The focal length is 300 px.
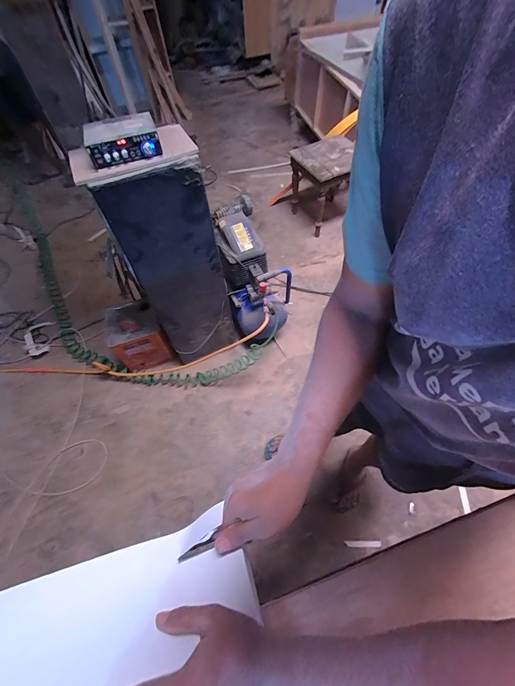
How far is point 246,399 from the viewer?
1449 mm

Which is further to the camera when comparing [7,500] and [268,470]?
[7,500]

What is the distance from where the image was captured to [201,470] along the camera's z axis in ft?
4.200

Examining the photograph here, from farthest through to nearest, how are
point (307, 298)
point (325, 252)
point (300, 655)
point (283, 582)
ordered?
point (325, 252)
point (307, 298)
point (283, 582)
point (300, 655)

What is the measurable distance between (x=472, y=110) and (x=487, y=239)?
70mm

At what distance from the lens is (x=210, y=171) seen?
2.561 m

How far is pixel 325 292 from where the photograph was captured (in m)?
1.815

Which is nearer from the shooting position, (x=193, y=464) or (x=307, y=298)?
(x=193, y=464)

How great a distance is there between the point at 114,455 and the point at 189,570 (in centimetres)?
114.5

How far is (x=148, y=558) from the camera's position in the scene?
0.379m

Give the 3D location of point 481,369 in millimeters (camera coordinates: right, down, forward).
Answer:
(166, 20, 222)

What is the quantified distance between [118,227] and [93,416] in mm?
986

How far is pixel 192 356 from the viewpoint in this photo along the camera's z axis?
1.462 meters

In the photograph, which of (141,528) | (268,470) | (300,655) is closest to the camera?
(300,655)

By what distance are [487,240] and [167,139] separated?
100.4 cm

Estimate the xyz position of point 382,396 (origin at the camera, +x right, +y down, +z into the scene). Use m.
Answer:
(0.221, 0.094, 0.528)

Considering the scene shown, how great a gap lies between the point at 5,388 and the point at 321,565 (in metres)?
1.677

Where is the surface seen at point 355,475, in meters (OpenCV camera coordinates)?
(0.394, 0.530, 1.203)

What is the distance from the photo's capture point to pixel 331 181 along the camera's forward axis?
175.2 centimetres

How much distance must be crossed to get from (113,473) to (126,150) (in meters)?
1.218

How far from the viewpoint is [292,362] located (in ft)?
5.117

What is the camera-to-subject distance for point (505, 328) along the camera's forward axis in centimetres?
18.9

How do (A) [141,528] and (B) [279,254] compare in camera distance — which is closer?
(A) [141,528]
